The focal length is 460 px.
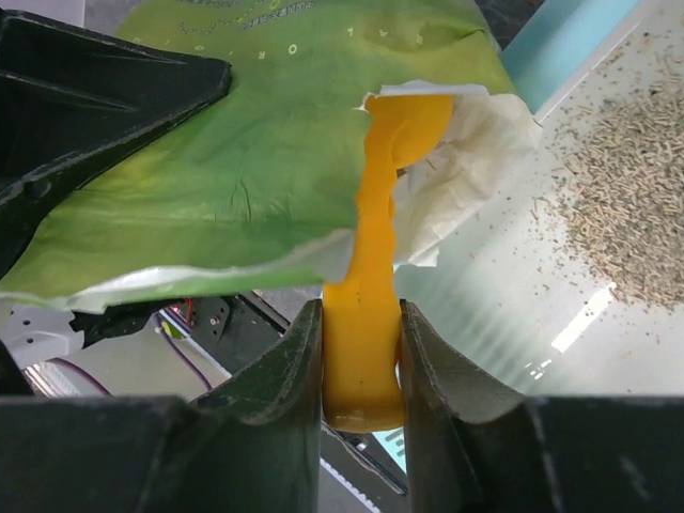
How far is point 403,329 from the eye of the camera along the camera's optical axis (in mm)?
119

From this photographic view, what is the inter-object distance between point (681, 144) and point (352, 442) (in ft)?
1.416

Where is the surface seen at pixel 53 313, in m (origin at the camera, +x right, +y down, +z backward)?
(-0.281, 0.056, -0.465)

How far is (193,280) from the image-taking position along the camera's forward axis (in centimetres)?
15.7

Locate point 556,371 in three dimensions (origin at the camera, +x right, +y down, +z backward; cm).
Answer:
(17.9, 9.6, -37.2)

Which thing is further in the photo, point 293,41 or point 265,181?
point 293,41

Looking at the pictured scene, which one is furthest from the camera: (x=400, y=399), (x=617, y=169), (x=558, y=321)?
(x=558, y=321)

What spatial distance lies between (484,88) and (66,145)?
0.501ft

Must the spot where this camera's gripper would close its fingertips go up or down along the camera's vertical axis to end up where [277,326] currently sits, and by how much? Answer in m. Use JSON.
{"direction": "down", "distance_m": 0.065}

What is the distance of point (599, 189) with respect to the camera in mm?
314

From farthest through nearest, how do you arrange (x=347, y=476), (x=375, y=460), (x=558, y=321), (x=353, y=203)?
(x=347, y=476) → (x=375, y=460) → (x=558, y=321) → (x=353, y=203)

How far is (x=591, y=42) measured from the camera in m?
0.170

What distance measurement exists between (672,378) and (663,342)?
3.0 centimetres

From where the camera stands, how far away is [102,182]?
18.0cm

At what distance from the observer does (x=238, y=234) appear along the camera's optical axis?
15.4 centimetres

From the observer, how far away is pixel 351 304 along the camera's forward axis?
127 mm

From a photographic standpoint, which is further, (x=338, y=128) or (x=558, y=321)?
(x=558, y=321)

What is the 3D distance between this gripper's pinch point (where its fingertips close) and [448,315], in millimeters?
282

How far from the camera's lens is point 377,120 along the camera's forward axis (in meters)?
0.162

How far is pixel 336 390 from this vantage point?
0.374 ft

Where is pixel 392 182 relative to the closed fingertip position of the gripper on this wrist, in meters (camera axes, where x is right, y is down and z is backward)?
(0.009, -0.042, 0.000)

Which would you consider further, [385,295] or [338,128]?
[338,128]

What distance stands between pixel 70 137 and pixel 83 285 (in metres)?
0.056

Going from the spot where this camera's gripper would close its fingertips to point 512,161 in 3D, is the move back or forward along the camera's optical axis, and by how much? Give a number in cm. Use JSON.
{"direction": "forward", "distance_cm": 3.3}

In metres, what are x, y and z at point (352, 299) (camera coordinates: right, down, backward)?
(0.003, 0.012, -0.128)

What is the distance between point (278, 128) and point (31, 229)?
9.9 cm

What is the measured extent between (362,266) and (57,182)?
0.118 meters
